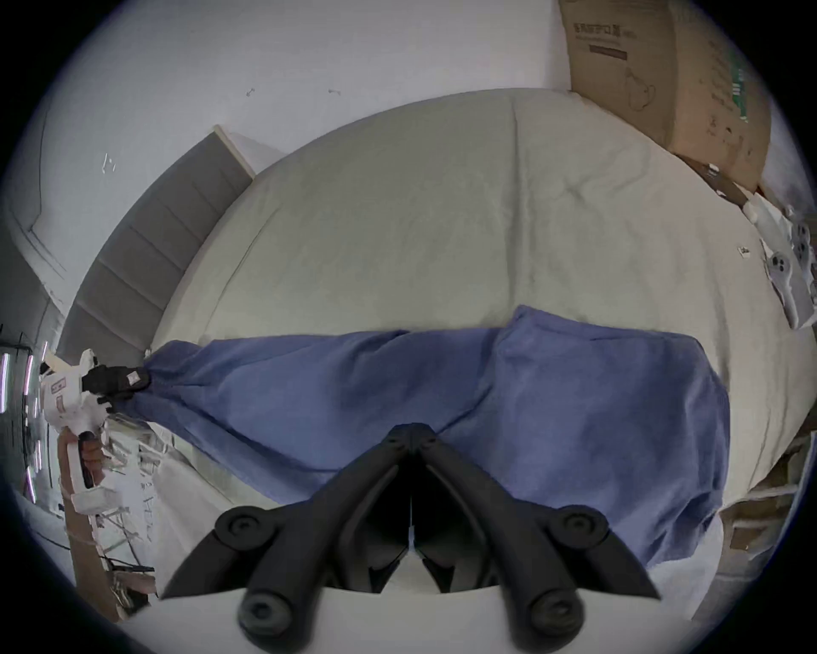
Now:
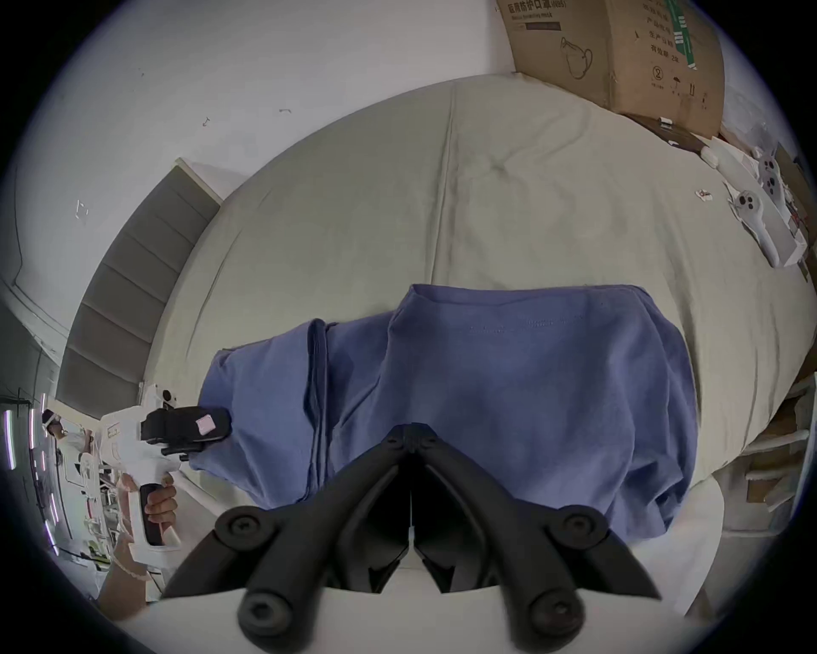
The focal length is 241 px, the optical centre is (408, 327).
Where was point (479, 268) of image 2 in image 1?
[562, 296]
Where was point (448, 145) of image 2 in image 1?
[519, 157]
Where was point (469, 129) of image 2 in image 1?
[538, 145]
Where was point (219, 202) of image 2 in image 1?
[252, 176]
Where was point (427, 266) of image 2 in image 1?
[509, 285]
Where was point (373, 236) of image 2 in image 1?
[446, 240]
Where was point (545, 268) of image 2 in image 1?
[620, 306]
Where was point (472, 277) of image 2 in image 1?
[555, 304]
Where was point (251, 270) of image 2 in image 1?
[292, 251]
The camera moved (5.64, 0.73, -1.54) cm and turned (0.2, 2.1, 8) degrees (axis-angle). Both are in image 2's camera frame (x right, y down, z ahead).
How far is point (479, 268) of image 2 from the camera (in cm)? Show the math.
In image 1: (562, 296)
Lens distortion: too large to triangulate
Estimated depth ≈ 19.1 cm
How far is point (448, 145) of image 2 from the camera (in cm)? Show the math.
In image 1: (519, 157)
Lens distortion: too large to triangulate
Estimated depth ≈ 29.9 cm
